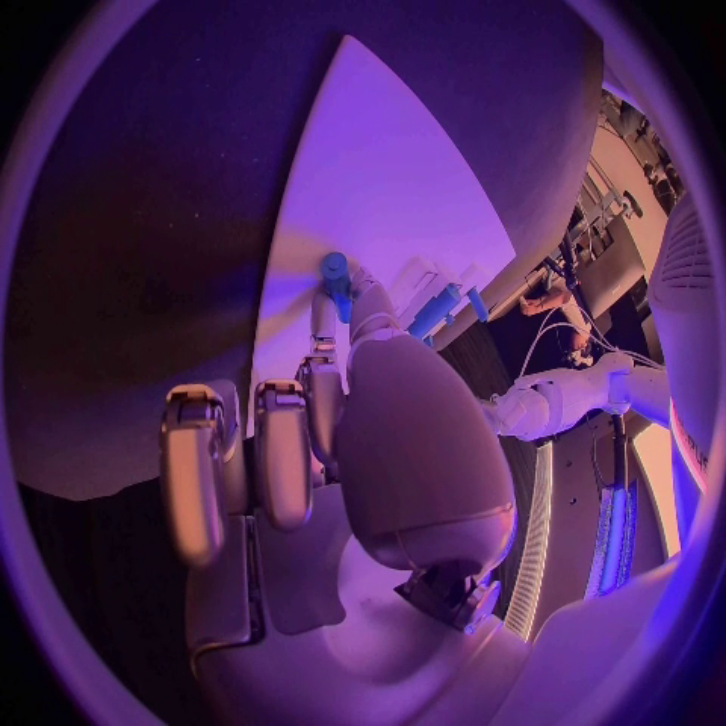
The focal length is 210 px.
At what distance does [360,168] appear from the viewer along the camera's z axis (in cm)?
7.0

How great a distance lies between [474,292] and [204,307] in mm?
308

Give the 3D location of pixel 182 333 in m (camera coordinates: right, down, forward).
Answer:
(-0.095, -0.012, 0.085)

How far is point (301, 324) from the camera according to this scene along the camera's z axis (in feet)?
0.459

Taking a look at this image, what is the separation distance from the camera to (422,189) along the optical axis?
0.308 feet

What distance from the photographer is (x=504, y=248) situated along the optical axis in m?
0.227

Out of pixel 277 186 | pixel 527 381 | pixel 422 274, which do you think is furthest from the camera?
pixel 527 381

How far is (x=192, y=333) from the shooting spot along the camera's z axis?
90 mm

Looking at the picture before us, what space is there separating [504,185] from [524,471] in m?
2.886

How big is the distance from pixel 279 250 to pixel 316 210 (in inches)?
0.86

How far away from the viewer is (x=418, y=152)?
0.073m

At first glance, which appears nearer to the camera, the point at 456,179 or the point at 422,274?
the point at 456,179

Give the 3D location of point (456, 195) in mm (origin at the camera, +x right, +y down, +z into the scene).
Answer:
(65, -88, 108)

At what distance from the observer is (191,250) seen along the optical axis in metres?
0.060

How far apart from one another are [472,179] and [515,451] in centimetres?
261.1

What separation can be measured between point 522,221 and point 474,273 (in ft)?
0.314

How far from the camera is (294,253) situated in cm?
8.9

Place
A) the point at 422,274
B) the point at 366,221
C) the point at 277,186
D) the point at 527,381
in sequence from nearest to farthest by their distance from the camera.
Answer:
1. the point at 277,186
2. the point at 366,221
3. the point at 422,274
4. the point at 527,381

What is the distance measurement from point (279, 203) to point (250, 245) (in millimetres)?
20

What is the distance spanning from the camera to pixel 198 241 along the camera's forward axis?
6.0cm

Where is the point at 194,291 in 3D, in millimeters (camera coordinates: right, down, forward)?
(-76, -26, 74)

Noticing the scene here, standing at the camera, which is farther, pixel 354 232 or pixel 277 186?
pixel 354 232
